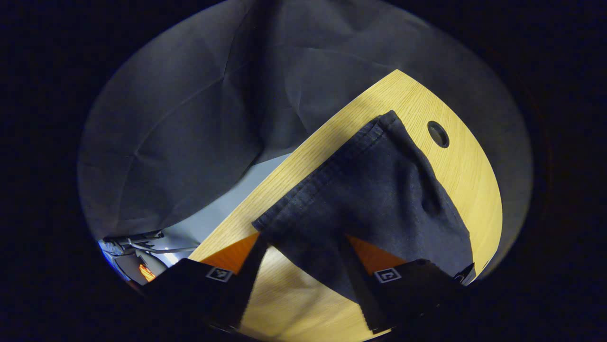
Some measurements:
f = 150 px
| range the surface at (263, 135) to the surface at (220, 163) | 8.2 in |
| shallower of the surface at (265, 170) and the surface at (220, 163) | The surface at (220, 163) |
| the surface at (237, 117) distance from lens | 14.8 in |
